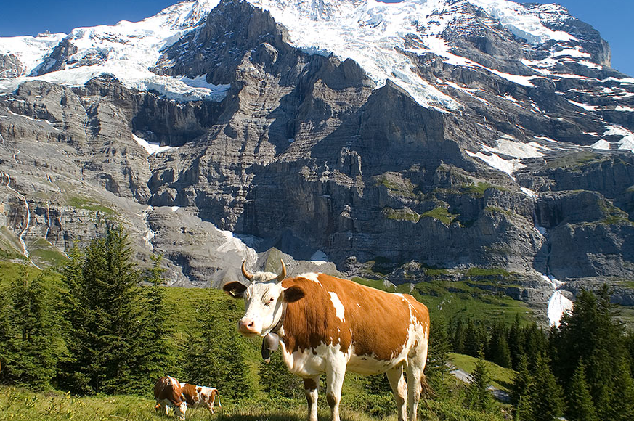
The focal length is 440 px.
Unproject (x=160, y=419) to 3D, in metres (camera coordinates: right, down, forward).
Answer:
(-4.67, 6.24, 12.94)

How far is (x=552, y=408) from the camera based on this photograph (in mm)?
36832

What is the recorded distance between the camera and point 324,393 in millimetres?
16179

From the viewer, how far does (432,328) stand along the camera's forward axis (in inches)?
2301

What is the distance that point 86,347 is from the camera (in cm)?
2068

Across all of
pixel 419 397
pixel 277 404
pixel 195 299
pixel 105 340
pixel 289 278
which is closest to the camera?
pixel 289 278

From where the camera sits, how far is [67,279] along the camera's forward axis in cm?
2362

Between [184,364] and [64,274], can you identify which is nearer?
[64,274]

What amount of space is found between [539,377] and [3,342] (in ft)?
138

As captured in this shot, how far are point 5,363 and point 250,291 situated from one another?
1743cm

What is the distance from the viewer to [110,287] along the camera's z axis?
74.5 ft

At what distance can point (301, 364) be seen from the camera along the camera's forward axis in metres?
10.6

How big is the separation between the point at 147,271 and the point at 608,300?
59678 mm

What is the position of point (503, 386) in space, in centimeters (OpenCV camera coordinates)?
(3133, 2967, 7359)

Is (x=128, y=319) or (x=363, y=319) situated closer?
(x=363, y=319)

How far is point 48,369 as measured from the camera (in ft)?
65.6

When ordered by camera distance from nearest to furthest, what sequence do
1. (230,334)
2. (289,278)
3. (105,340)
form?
1. (289,278)
2. (105,340)
3. (230,334)

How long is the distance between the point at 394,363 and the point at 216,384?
1846 centimetres

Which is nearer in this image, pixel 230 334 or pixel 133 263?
pixel 133 263

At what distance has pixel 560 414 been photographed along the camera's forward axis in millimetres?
41459

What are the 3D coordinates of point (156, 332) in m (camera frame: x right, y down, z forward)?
(-8.63, 6.60, 23.37)

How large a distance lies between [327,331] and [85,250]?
790 inches

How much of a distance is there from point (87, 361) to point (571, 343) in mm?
56624
